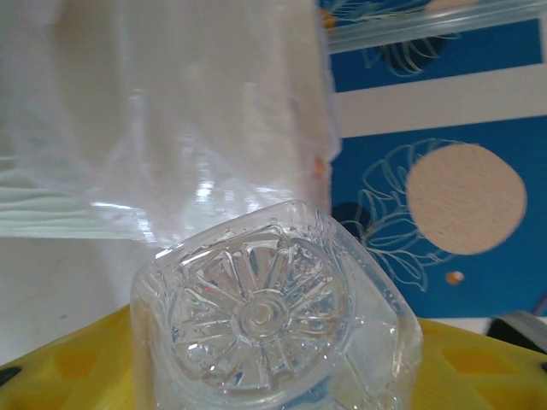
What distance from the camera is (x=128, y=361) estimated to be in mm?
70

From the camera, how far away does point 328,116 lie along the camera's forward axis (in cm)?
35.3

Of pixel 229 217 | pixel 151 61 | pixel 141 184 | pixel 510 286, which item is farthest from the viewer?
pixel 510 286

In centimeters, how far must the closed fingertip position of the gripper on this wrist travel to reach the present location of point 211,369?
2.3

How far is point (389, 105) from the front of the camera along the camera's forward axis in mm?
769

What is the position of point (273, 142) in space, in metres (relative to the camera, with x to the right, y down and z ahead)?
(0.000, -0.024, 0.130)

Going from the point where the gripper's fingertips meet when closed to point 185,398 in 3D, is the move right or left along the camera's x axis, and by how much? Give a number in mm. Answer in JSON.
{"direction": "left", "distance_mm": 19}

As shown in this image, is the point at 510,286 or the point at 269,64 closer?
the point at 269,64

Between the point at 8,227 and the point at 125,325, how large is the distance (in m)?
0.21

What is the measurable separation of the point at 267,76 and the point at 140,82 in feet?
0.15

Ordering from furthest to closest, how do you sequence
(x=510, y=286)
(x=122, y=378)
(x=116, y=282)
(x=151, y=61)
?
(x=510, y=286) → (x=116, y=282) → (x=151, y=61) → (x=122, y=378)

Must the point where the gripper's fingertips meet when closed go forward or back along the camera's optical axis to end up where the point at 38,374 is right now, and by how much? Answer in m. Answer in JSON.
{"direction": "back", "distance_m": 0.032}

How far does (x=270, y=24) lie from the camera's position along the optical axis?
112mm

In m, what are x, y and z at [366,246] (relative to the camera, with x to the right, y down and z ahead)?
(0.208, 0.095, 0.759)

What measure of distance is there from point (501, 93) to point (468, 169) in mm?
176

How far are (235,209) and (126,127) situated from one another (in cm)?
5.9

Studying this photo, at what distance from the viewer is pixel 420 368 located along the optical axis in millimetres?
66

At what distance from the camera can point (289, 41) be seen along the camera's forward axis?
13.46 inches

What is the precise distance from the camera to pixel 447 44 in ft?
2.44

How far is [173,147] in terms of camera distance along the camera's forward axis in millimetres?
130

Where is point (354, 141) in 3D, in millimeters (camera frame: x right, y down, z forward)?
(187, -147, 782)

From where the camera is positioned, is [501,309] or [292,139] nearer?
[292,139]

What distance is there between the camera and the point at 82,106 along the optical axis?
122mm

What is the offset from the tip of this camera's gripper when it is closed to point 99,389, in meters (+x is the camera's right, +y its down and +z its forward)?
(-0.032, -0.002, -0.035)

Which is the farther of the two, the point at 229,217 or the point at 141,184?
the point at 229,217

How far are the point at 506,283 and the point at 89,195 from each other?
2.657ft

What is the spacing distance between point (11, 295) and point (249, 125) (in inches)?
12.77
